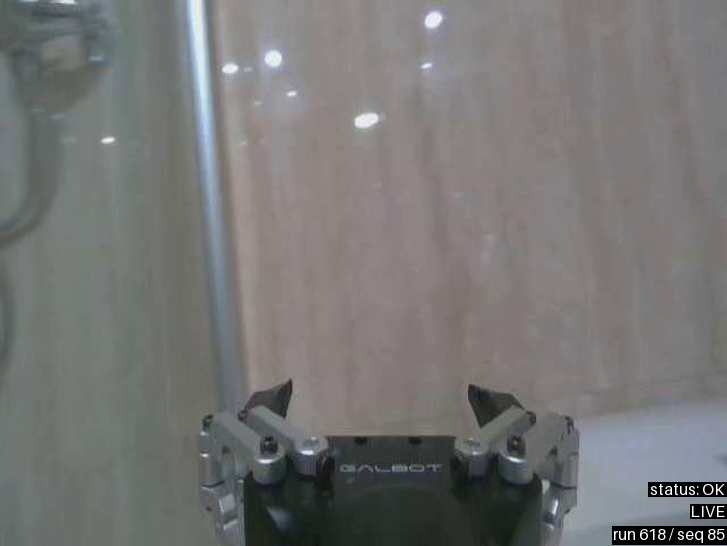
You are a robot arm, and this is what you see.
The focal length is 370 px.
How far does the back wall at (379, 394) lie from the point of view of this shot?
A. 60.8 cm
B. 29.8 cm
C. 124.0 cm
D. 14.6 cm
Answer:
A.
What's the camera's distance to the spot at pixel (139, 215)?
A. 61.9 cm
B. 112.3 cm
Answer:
A.
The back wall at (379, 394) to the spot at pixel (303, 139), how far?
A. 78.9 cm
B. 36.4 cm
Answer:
B.
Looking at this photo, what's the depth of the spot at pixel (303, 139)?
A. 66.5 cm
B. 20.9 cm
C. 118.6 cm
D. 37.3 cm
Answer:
A.
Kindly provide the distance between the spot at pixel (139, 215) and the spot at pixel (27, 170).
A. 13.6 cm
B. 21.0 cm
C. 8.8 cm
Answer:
B.
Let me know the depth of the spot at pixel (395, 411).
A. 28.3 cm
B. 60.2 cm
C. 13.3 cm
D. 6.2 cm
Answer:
B.
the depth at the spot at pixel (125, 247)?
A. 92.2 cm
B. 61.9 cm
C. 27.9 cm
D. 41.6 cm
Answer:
B.
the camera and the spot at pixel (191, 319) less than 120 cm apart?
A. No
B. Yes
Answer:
B.
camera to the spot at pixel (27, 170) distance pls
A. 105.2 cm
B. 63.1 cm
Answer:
B.
